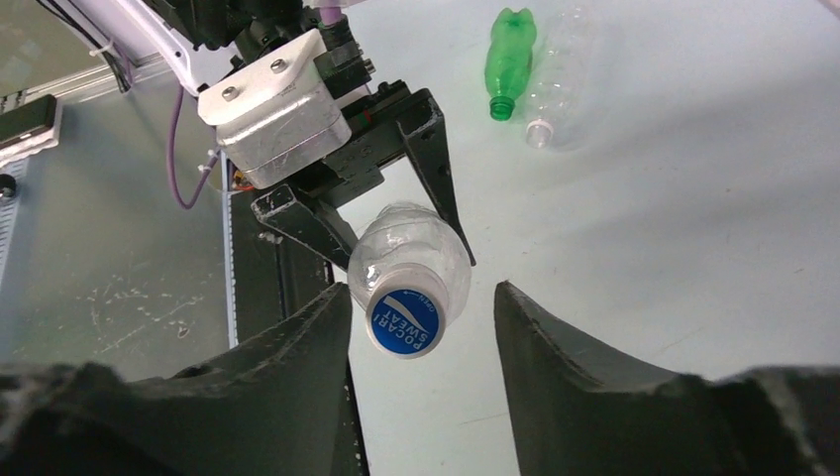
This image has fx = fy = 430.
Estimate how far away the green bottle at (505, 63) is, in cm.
54.5
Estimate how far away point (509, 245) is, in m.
0.486
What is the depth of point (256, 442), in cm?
6.9
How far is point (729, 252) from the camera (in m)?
0.440
